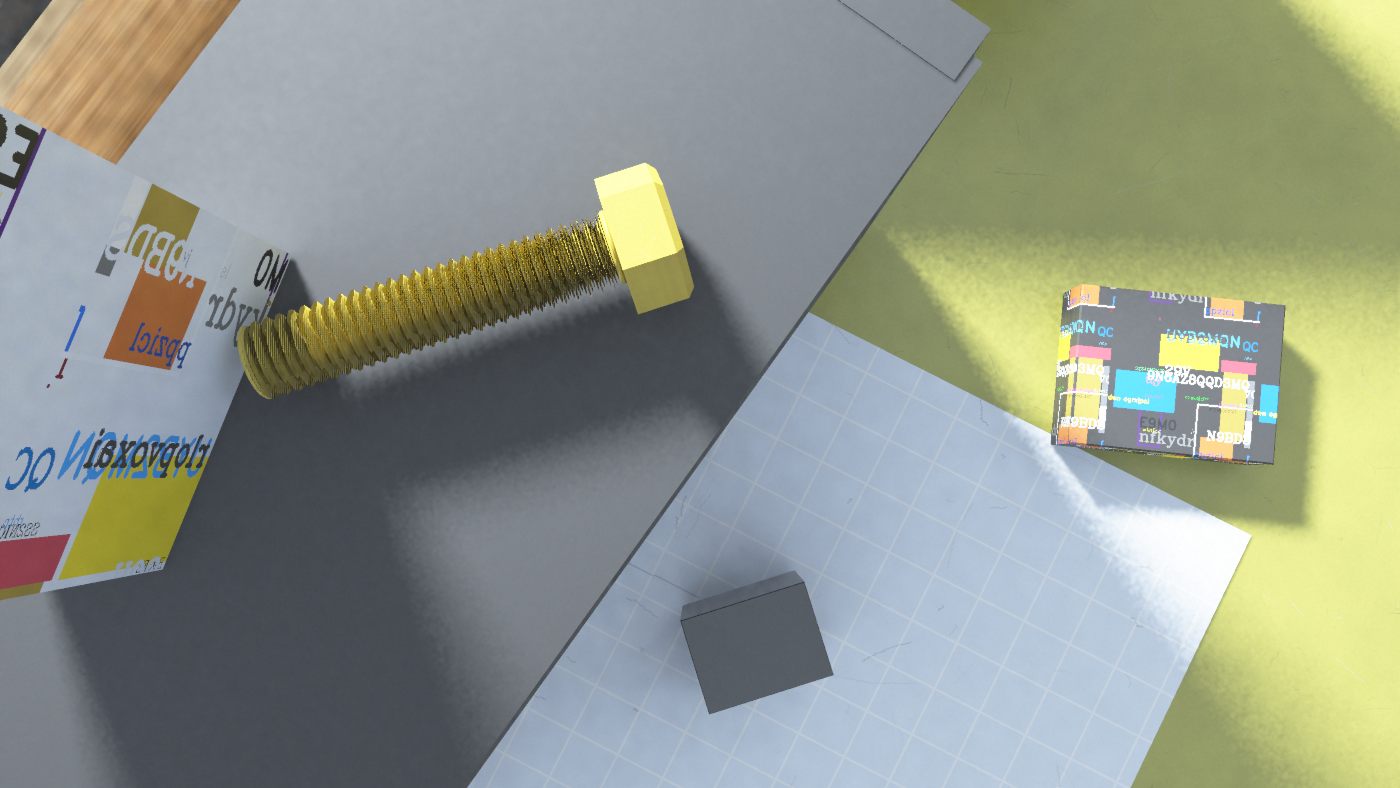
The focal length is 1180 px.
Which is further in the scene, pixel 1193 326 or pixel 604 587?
pixel 1193 326

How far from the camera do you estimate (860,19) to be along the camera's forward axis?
1.035 ft

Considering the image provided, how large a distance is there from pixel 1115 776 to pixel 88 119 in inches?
19.43

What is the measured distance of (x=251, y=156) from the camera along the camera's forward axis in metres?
0.31

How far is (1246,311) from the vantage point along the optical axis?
0.52 meters

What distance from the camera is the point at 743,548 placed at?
1.780 ft

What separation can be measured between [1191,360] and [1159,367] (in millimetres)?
14

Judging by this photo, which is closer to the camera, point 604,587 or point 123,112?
point 604,587

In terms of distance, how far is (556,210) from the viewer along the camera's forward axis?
313 millimetres

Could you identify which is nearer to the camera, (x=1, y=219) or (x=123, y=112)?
(x=1, y=219)

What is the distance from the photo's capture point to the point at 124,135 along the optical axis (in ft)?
1.35

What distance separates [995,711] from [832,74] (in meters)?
0.34

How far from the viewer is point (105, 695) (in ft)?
1.00

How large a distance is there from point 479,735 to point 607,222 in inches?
5.34

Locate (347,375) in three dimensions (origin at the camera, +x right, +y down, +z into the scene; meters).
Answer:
(-0.093, -0.005, 0.310)

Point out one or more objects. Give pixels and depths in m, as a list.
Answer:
- block (754, 641): 0.487 m
- box (1168, 375): 0.518 m

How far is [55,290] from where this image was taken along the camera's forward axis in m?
0.21

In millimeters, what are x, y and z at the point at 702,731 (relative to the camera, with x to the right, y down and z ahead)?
(1, 154, 537)
